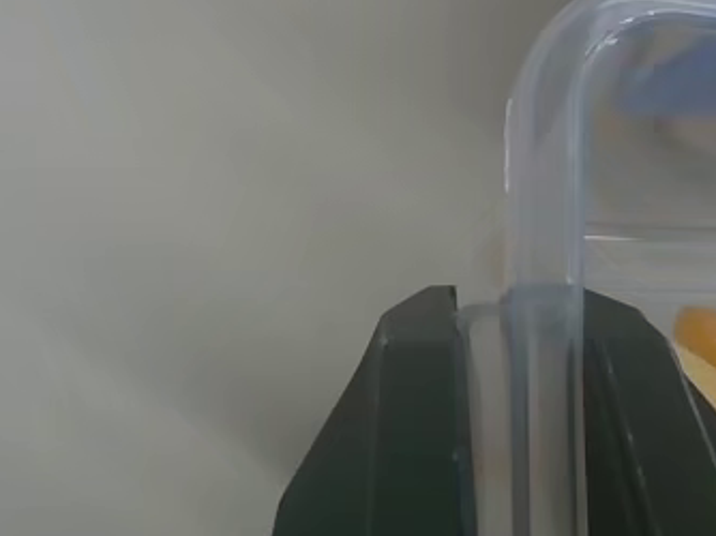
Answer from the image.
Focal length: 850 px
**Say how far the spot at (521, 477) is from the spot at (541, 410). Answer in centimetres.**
0.6 centimeters

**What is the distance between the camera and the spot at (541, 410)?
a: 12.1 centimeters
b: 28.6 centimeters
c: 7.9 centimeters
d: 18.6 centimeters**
c: 7.9 centimeters

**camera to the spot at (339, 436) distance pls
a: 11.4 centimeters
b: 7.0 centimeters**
b: 7.0 centimeters

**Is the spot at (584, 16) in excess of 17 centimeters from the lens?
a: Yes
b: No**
b: No

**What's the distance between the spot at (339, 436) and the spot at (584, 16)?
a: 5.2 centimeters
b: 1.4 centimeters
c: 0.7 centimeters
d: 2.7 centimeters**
a: 5.2 centimeters

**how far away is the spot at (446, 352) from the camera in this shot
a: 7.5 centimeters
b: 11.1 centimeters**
a: 7.5 centimeters

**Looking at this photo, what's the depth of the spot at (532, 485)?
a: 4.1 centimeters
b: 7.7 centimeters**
b: 7.7 centimeters

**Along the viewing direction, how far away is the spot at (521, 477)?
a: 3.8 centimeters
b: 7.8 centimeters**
b: 7.8 centimeters

